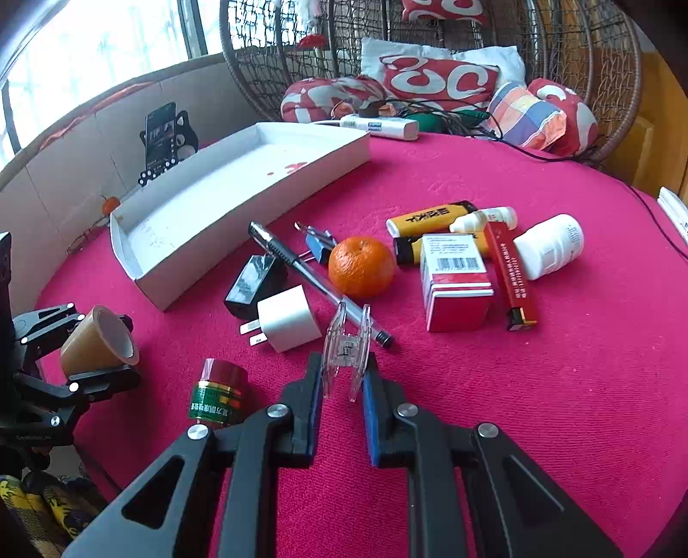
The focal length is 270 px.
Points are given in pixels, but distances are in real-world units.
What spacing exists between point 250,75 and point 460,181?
0.58 metres

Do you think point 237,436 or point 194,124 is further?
point 194,124

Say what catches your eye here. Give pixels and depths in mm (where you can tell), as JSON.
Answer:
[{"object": "white charger", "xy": [288, 325], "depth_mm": 137}, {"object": "clear plastic clip", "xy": [347, 350]}]

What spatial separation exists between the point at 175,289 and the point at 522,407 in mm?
258

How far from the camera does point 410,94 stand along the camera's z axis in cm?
64.1

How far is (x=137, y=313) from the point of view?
0.627 feet

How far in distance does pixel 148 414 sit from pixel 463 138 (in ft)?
1.72

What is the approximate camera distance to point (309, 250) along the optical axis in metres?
0.21

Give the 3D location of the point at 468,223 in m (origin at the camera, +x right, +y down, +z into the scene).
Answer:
(0.097, -0.044, 0.187)

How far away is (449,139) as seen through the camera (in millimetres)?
363

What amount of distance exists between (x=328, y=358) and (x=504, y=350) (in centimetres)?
10.2

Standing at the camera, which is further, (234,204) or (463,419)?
(234,204)

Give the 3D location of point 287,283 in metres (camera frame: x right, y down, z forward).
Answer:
(-0.041, 0.003, 0.189)

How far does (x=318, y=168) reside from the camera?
0.843ft

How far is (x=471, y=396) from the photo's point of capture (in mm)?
116

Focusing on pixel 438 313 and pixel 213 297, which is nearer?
pixel 438 313

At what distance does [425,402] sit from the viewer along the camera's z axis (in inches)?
4.67

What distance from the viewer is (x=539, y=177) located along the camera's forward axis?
0.26 m
